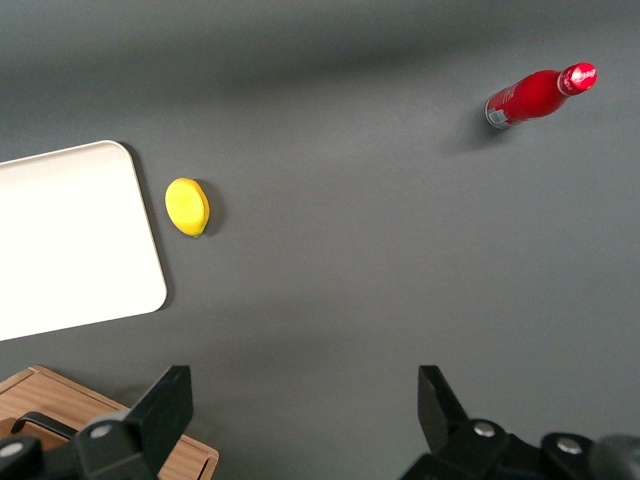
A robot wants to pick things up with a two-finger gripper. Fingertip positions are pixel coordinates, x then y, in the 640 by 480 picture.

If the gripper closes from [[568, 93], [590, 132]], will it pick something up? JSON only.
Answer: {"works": false, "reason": "finger_hits_object"}

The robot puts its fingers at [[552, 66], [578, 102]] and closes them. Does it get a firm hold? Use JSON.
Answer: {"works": true}

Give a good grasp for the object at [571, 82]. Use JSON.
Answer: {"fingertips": [[553, 62], [566, 109]]}

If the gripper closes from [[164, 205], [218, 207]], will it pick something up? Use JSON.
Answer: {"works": true}

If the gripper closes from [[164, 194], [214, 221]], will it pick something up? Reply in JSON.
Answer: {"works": true}

